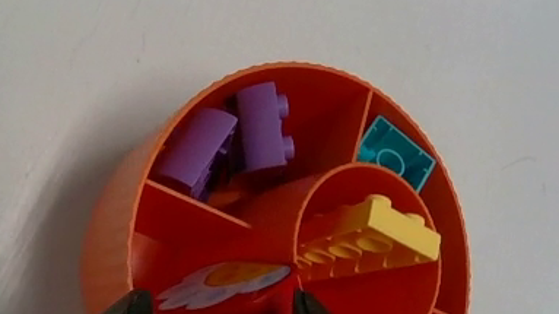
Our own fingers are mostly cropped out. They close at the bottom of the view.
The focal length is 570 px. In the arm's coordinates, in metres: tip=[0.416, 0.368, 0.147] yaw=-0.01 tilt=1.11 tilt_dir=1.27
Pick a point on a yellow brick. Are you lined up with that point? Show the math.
Yellow brick: pixel (368, 232)
Where the gripper would land if it went straight down: (219, 304)
Error right in the picture ≈ 0.057 m
Error up in the picture ≈ 0.025 m
Picture right, in the arm's axes = (cos(yaw), sin(yaw)) = (cos(-0.01), sin(-0.01)) = (1.000, -0.010)
Picture up, in the arm's axes = (-sin(yaw), cos(yaw)) = (0.010, 1.000)
Move = error right × picture right + error up × picture up = 0.057 × (1.000, -0.010) + 0.025 × (0.010, 1.000) = (0.057, 0.024) m
Target = tip + move = (0.416, 0.368) + (0.057, 0.024) = (0.473, 0.392) m
Distance to move = √(0.057² + 0.024²) = 0.062 m
Lined up (within 0.02 m)? 0.062 ≥ 0.02, so no
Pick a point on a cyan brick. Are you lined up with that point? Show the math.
Cyan brick: pixel (393, 155)
Where the gripper would land if it went straight down: (219, 304)
Error right in the picture ≈ 0.096 m
Error up in the picture ≈ 0.064 m
Picture right, in the arm's axes = (cos(yaw), sin(yaw)) = (cos(-0.01), sin(-0.01)) = (1.000, -0.010)
Picture up, in the arm's axes = (-sin(yaw), cos(yaw)) = (0.010, 1.000)
Move = error right × picture right + error up × picture up = 0.096 × (1.000, -0.010) + 0.064 × (0.010, 1.000) = (0.097, 0.063) m
Target = tip + move = (0.416, 0.368) + (0.097, 0.063) = (0.513, 0.431) m
Distance to move = √(0.097² + 0.063²) = 0.116 m
Lined up (within 0.02 m)? 0.116 ≥ 0.02, so no
